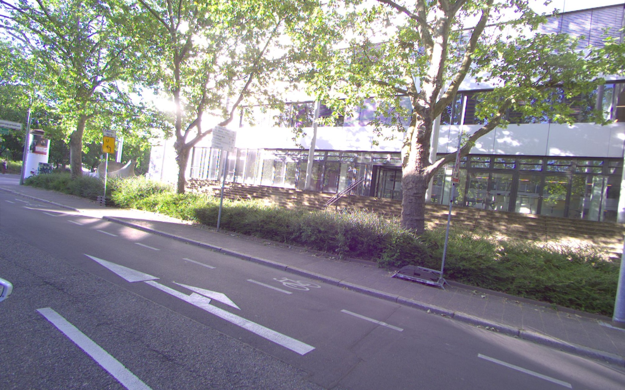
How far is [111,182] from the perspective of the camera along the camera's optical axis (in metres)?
16.0

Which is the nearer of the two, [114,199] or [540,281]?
[540,281]

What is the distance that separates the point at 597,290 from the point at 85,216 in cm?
1531

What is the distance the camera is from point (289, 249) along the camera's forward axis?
9607mm

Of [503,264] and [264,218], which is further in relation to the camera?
[264,218]

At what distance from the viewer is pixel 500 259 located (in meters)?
7.75

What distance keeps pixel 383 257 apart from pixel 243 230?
16.5 feet

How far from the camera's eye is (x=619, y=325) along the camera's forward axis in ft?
18.8

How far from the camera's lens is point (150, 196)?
14.8 meters

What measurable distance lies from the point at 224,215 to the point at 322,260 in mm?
4896

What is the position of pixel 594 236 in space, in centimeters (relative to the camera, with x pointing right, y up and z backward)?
(1059, -118, -1210)

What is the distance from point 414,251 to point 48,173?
86.6ft

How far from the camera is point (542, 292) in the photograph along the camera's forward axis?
21.9 ft

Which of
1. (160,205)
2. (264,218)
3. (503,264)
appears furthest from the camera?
(160,205)

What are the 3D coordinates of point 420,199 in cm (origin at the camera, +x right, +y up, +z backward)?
(283, 12, -856)

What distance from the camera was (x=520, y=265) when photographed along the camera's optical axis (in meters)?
7.64

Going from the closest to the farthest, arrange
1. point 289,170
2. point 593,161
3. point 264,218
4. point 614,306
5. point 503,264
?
point 614,306, point 503,264, point 264,218, point 593,161, point 289,170

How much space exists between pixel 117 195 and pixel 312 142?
36.4ft

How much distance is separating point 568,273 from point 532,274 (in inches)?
30.0

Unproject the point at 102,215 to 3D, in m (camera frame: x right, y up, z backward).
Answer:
(-8.12, -0.43, -12.34)

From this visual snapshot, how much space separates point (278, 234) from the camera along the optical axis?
10.4 metres

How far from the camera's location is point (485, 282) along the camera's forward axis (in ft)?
23.6
